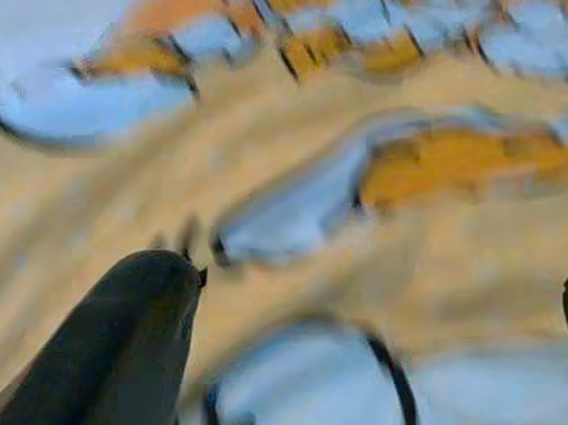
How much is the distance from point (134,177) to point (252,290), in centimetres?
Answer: ~10.4 centimetres
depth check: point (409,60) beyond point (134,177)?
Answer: Yes.
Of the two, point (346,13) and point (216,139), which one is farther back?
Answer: Point (346,13) lies farther out.
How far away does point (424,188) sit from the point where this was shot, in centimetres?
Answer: Roughly 30.8 centimetres from the viewpoint.
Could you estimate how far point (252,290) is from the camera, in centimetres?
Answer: Point (252,290) sits about 25.7 centimetres away.
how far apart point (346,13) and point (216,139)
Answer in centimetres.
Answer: Straight line: 28.7 centimetres.
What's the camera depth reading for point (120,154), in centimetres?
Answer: Roughly 33.5 centimetres.
